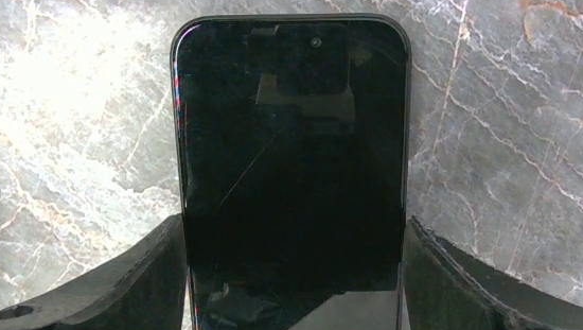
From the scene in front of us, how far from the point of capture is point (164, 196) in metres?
0.15

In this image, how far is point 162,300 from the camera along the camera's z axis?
0.358 ft

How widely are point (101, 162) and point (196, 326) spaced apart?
6.3 centimetres

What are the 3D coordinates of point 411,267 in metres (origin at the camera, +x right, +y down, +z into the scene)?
(0.034, 0.029, 0.127)

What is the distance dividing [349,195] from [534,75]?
7.2 cm

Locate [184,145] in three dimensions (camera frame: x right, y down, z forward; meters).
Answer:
(-0.033, -0.006, 0.143)

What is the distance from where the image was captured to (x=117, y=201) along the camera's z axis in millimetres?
155

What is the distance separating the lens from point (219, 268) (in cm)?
15.1

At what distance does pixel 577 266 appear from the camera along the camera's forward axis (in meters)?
0.16

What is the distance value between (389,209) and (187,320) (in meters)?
0.08

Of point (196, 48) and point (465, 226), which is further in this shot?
point (465, 226)

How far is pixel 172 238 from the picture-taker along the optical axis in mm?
125

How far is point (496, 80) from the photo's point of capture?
0.15 metres

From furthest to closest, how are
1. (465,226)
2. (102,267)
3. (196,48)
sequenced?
(465,226) → (196,48) → (102,267)

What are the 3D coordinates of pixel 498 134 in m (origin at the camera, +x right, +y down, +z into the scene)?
(0.069, -0.010, 0.151)

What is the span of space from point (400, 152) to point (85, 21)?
107mm

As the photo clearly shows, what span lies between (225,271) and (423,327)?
0.218 ft

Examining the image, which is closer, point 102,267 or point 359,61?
point 102,267

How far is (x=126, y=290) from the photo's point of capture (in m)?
0.09

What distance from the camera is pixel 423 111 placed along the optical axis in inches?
5.89

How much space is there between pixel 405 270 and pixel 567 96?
8.0 cm

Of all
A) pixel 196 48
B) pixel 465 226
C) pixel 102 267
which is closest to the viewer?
pixel 102 267

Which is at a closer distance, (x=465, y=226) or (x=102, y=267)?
(x=102, y=267)
